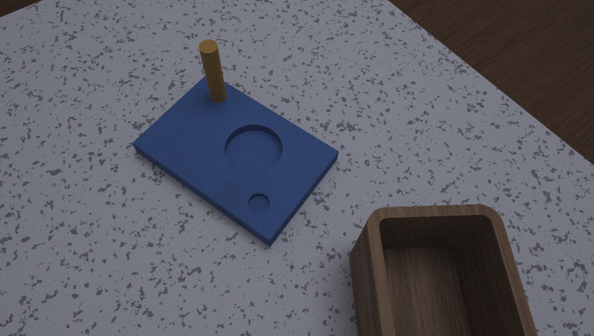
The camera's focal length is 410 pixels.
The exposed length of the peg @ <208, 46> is 5 centimetres.
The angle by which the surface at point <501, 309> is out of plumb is 0 degrees.
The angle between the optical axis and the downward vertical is 28 degrees.
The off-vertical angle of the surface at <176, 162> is 90 degrees.
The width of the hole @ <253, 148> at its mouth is 4 centimetres.
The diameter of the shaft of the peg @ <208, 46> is 1 centimetre.
